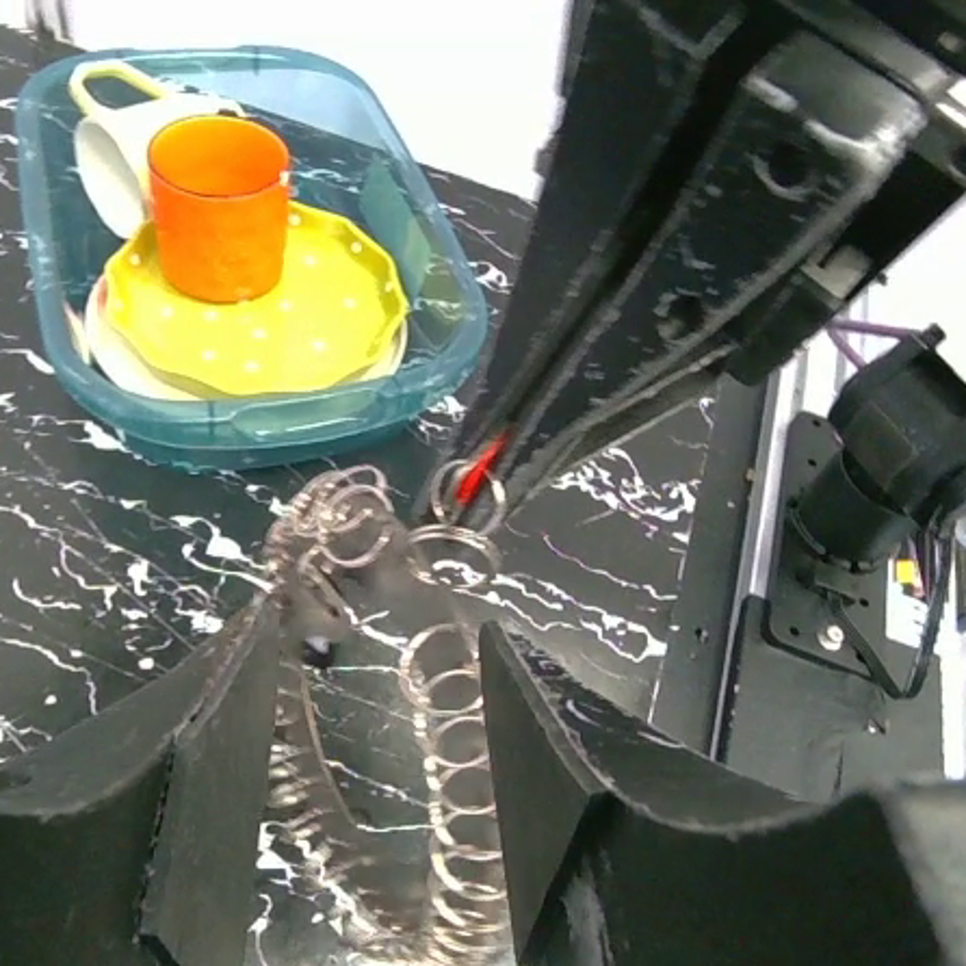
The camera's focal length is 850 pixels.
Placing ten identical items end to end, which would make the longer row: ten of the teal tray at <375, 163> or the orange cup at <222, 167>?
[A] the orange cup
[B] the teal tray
B
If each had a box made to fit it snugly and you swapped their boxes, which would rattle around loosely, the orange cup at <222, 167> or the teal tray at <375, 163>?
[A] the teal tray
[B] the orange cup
B
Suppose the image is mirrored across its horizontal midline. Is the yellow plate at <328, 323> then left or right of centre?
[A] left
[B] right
A
